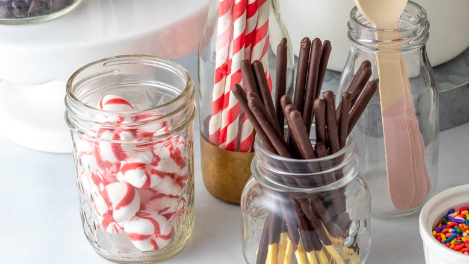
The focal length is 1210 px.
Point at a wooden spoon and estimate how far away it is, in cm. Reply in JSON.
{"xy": [394, 85], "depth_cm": 68.0}
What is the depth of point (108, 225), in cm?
67.5
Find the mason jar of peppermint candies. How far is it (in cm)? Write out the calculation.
Location: (133, 156)
Opposite edges: (127, 56), (140, 263)
Apparent size = sqrt((140 - 127)^2 + (263 - 56)^2) = 207 px
True size: about 11.4 cm
Depth = focal length * true size / apparent size = 1210 * 11.4 / 207 = 66.6 cm
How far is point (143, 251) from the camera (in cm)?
68.3
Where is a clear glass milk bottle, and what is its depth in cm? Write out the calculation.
Location: (395, 111)
Opposite edges: (402, 215), (407, 4)
Apparent size = sqrt((407 - 402)^2 + (215 - 4)^2) = 211 px
True size: about 12.2 cm
Depth = focal length * true size / apparent size = 1210 * 12.2 / 211 = 70.0 cm
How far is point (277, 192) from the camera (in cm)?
64.5
